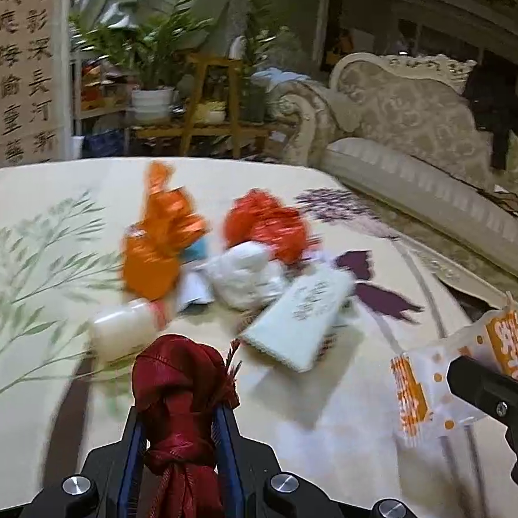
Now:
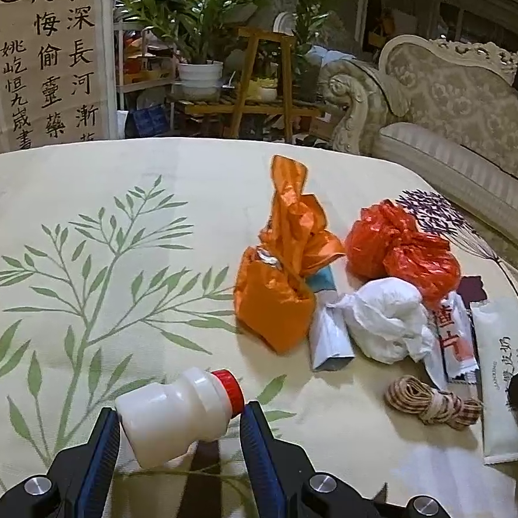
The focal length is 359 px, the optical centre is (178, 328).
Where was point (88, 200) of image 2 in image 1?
[29, 209]
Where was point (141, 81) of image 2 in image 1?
[97, 108]
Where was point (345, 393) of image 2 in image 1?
[203, 329]
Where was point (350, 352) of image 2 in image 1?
[209, 299]
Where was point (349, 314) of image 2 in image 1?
[207, 270]
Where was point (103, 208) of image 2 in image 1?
[40, 214]
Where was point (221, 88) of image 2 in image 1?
[171, 112]
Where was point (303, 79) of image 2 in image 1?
[249, 101]
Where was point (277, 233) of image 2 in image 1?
[146, 216]
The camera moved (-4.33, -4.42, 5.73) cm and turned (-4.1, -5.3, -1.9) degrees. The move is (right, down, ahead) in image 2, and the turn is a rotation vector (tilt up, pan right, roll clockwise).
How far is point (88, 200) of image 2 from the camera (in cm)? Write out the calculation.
Match in image 1: (29, 209)
Lens distortion: too large to triangulate
Estimated depth ≈ 26.9 cm
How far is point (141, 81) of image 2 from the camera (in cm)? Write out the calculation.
Match in image 1: (97, 108)
Lens distortion: too large to triangulate
Estimated depth ≈ 109.1 cm
